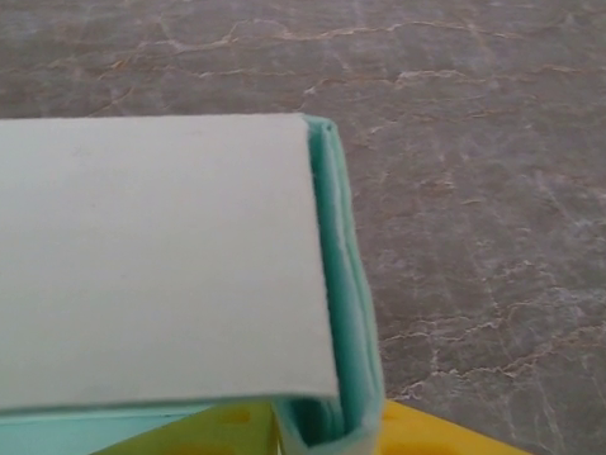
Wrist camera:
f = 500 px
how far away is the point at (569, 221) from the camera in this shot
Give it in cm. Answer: 22.5 cm, roughly.
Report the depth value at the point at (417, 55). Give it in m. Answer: It's about 0.270 m away.
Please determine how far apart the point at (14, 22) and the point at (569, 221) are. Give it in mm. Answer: Just about 290 mm.
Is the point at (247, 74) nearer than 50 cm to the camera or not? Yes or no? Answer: Yes.
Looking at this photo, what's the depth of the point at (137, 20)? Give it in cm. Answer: 26.2 cm or so.
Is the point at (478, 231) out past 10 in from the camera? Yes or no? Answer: No.
